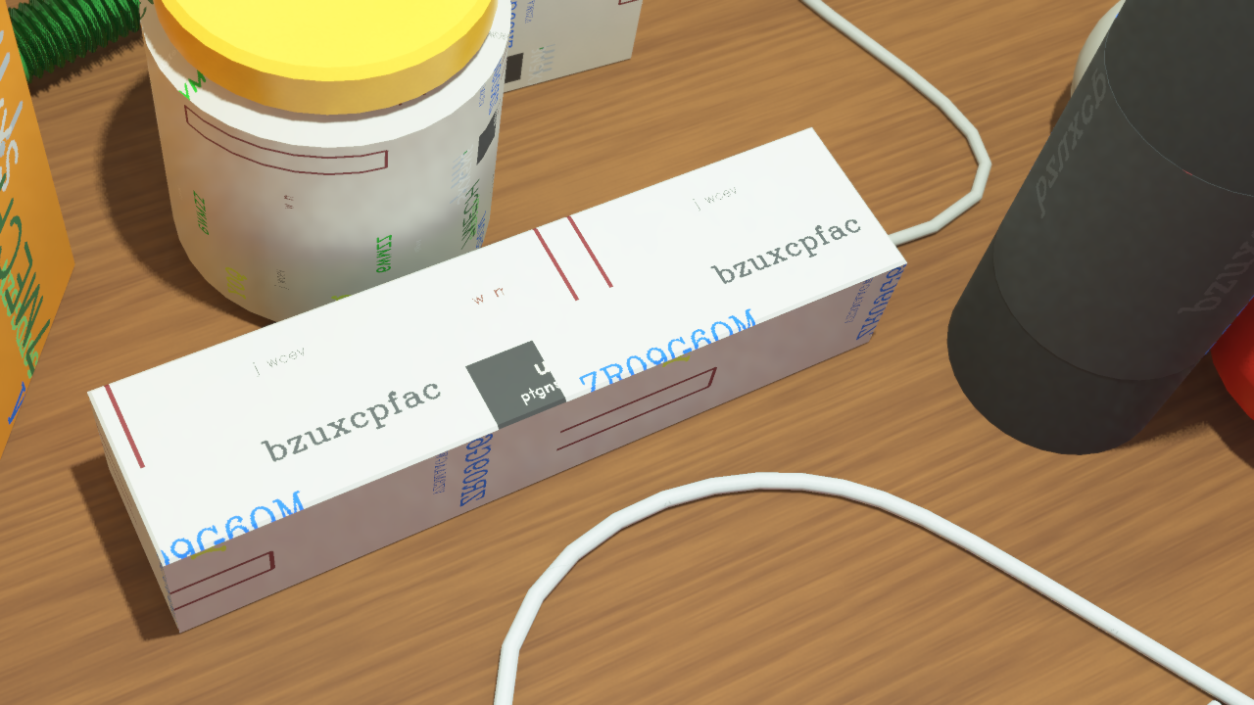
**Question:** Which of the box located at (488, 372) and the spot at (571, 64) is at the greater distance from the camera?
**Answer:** the spot at (571, 64)

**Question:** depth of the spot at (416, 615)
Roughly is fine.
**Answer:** about 40 cm

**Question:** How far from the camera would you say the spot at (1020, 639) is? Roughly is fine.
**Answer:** about 42 cm

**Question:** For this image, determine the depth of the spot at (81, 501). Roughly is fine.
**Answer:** about 40 cm

